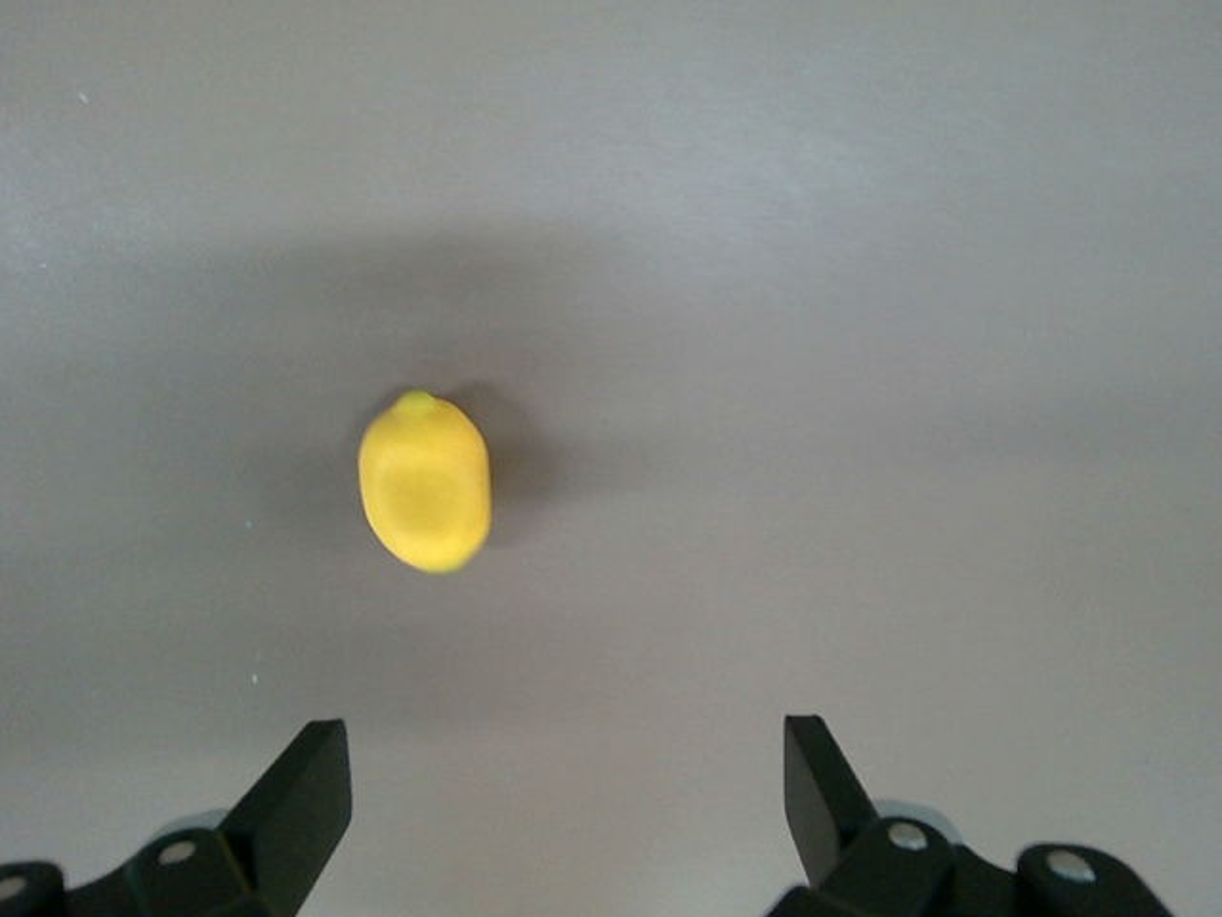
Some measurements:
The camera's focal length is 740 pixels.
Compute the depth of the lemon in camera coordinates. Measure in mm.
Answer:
It's about 345 mm away.
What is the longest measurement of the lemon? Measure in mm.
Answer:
87 mm or so.
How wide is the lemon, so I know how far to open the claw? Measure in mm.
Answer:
That'd be about 60 mm.
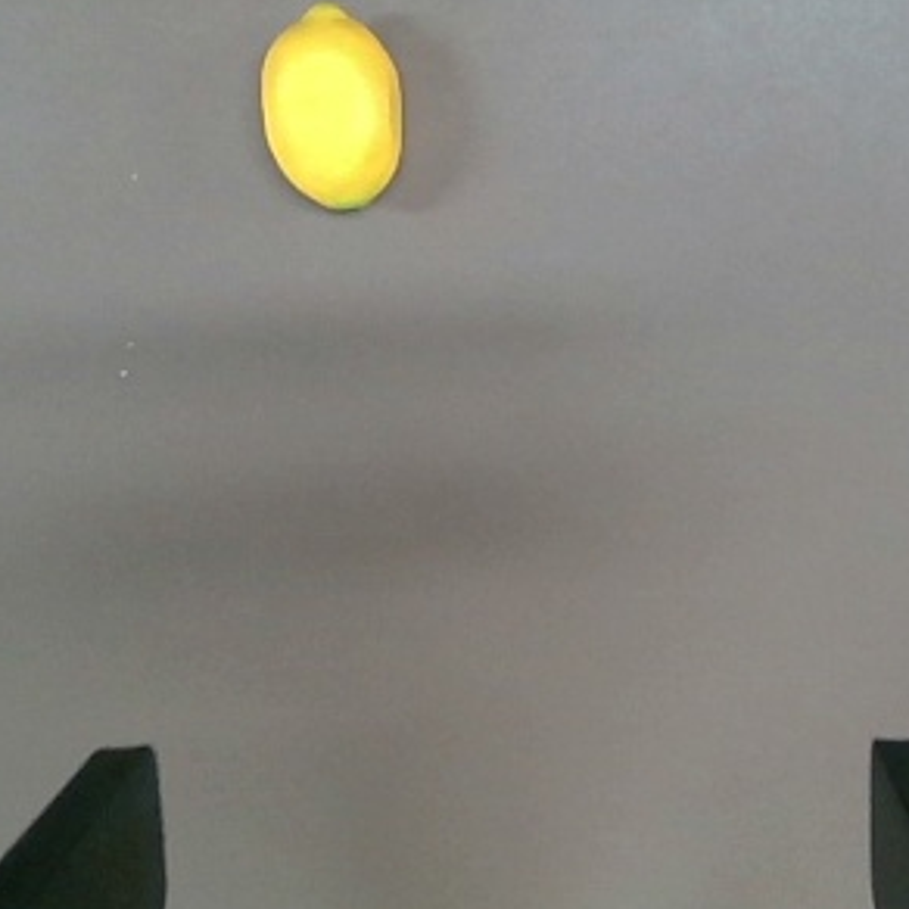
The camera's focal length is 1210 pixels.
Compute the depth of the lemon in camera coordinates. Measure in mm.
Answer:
It's about 521 mm away.
